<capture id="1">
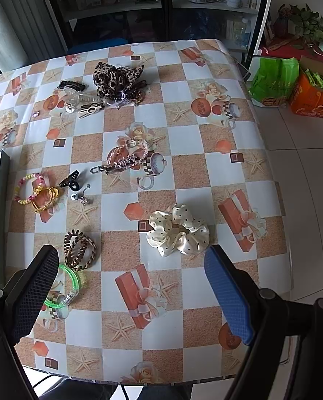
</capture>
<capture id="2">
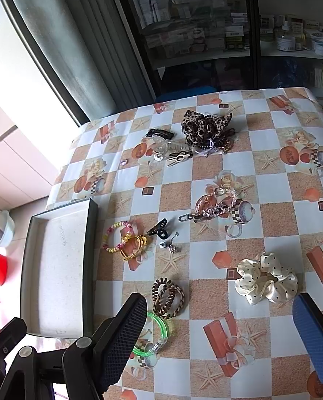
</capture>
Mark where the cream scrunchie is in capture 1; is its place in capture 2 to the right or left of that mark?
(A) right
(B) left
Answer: (A) right
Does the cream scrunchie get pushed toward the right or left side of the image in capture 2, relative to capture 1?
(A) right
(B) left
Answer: (A) right
